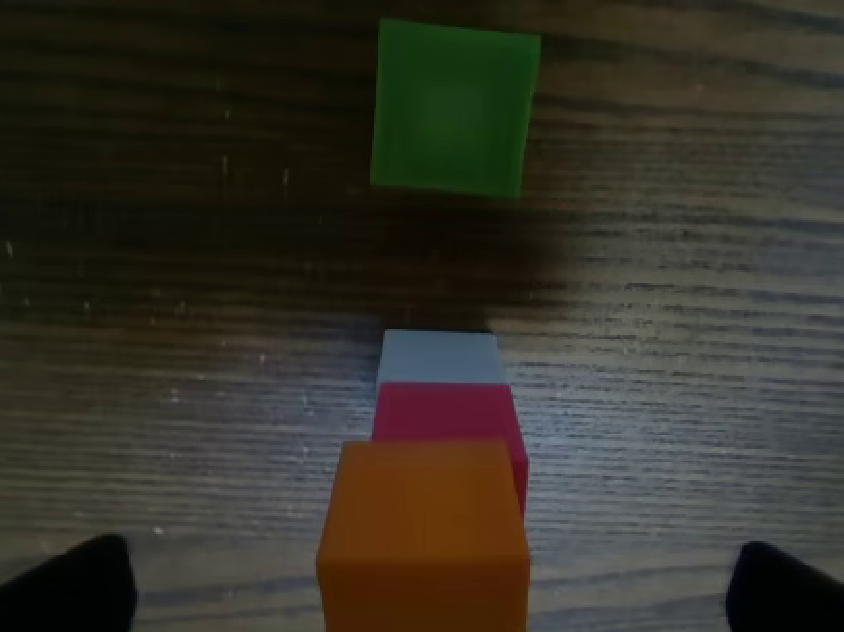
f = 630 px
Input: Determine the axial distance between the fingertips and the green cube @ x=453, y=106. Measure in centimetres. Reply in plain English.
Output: 3.9 cm more.
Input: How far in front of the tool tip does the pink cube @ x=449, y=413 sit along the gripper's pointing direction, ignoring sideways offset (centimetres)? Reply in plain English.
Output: 2.6 cm more.
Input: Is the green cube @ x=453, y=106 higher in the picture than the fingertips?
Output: Yes.
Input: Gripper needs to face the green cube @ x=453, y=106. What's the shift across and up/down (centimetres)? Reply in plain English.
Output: Shift it 0.2 cm to the right and 6.5 cm up.
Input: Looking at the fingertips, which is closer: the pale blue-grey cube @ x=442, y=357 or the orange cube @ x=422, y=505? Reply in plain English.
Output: Pretty sure it's the orange cube.
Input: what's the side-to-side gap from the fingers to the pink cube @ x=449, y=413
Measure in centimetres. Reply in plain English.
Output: 0.3 cm to the right, more or less.
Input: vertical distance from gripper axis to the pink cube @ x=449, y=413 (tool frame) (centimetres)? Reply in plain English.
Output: Target offset 1.4 cm up.
